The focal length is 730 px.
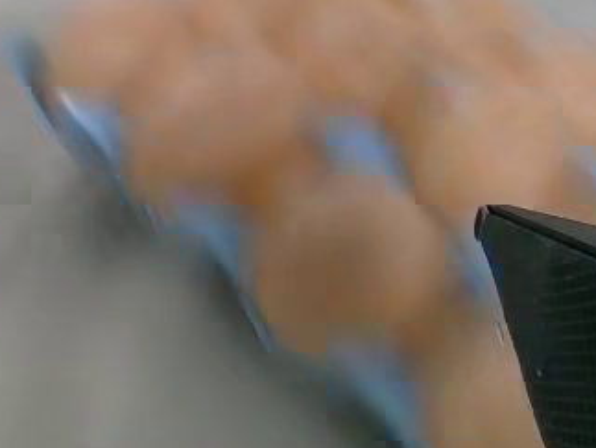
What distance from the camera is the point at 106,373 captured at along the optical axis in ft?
0.521

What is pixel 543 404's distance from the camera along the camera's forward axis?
9.2 cm

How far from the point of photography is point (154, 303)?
0.571ft

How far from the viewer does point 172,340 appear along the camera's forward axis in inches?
6.59

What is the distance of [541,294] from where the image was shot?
9.3 centimetres

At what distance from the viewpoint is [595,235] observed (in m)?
0.088

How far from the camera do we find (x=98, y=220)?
0.623ft

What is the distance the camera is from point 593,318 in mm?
81

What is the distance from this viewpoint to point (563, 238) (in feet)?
0.290
